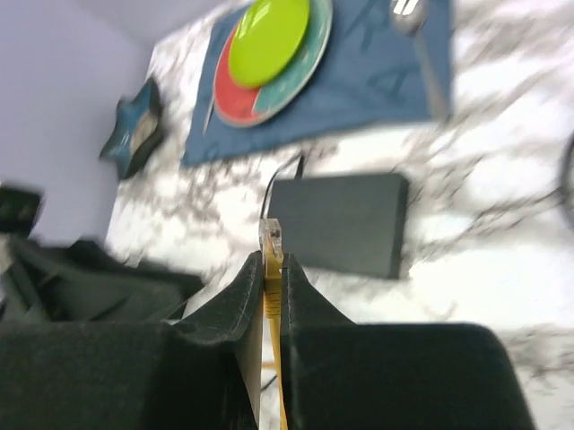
Need depth of the spot at x=158, y=47 from the camera. I need it in millimetres. Digits only.
Answer:
773
Given 200 mm, is the spot at x=516, y=67 nearer the camera than that?
Answer:
No.
Say the depth of the spot at x=39, y=337. I need it in millimetres. Digits only.
Answer:
33
Quick one: the spot at x=437, y=207 or the spot at x=316, y=202, which is farther out from the camera?
Answer:
spot at x=316, y=202
what is distance of the spot at x=333, y=248 to the camera
I need it in millimetres. Digits only.
Answer:
347
So how far away from us is the spot at x=395, y=226 in this picture in millimetres? Digits only.
Answer:
315
Measure how far the spot at x=158, y=47 and the spot at x=333, y=248 are from each other. I need it in millimetres. Digits only.
Answer:
676
